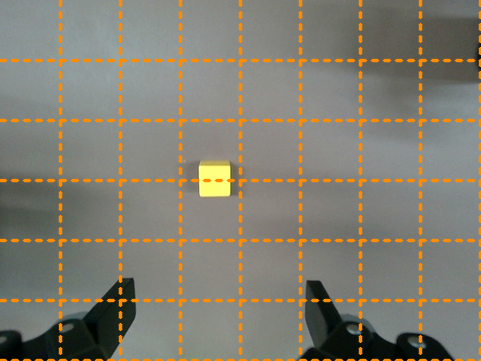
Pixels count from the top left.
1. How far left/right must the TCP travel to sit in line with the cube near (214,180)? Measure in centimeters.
3.0 left
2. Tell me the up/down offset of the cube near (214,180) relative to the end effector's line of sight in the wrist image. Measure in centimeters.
2.7 up
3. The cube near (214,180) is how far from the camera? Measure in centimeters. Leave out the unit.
46.1
